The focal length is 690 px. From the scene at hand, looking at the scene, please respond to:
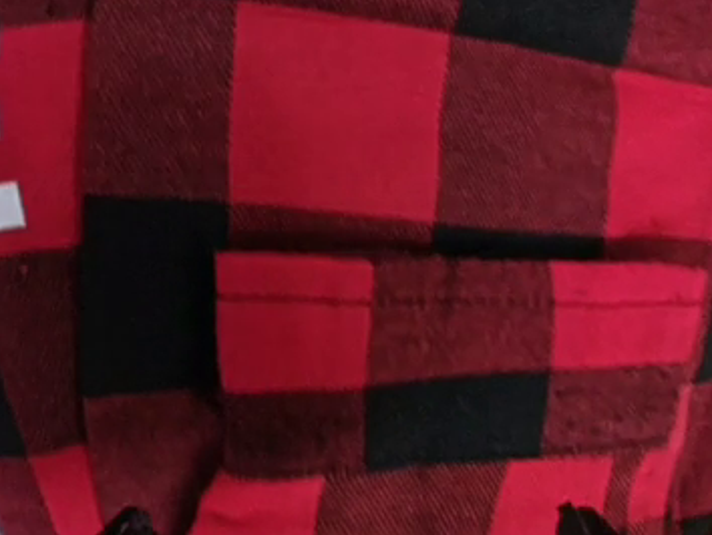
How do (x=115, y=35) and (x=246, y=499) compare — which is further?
(x=246, y=499)

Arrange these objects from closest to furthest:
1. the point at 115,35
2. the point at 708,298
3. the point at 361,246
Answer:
the point at 115,35 < the point at 361,246 < the point at 708,298

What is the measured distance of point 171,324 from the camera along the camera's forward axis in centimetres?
11.7

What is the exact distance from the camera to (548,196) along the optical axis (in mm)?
129

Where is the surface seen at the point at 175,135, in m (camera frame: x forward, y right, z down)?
(0.110, -0.030, -0.022)

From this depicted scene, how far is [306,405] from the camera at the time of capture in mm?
121

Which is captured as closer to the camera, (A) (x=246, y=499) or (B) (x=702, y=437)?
(A) (x=246, y=499)

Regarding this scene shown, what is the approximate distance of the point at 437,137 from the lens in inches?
4.77

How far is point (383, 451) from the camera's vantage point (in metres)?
0.127

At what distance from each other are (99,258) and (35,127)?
0.97 inches

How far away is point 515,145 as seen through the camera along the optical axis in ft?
0.410

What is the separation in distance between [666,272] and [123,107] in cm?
11.0

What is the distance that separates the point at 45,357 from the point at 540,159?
0.099 metres

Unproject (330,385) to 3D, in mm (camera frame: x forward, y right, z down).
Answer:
(121, -4, 21)

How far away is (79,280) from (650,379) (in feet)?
0.378

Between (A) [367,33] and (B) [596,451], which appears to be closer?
(A) [367,33]

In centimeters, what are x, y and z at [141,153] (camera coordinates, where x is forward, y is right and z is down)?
(10.9, -3.6, -1.8)

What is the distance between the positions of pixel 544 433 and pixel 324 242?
6.0 centimetres

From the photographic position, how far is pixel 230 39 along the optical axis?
0.354ft

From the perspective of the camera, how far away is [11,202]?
4.13 inches

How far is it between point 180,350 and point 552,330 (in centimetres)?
7.0

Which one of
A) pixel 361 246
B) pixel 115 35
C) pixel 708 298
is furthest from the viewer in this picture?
pixel 708 298

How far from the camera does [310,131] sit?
4.56 inches
